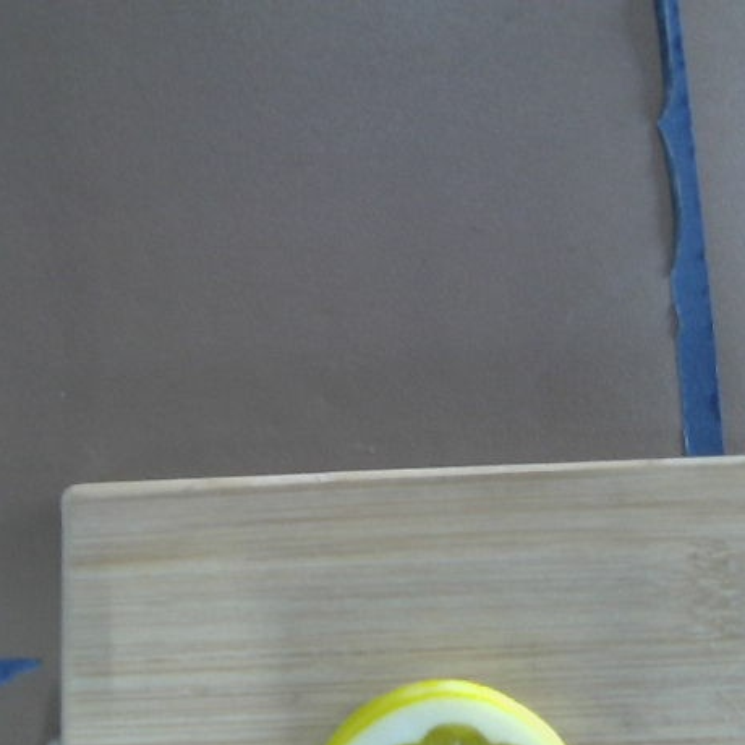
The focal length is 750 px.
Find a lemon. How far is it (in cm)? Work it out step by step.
Pixel: (431, 727)
Edge pixels: (339, 728), (551, 728)
Size in the image = 551 − 339 = 212 px
Physical size ≈ 4.6 cm
Distance = focal length × physical size ÷ size in the image = 750 × 4.6 ÷ 212 = 16.3 cm
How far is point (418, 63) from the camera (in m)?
0.213
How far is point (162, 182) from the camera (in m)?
0.212
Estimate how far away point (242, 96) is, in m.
0.214
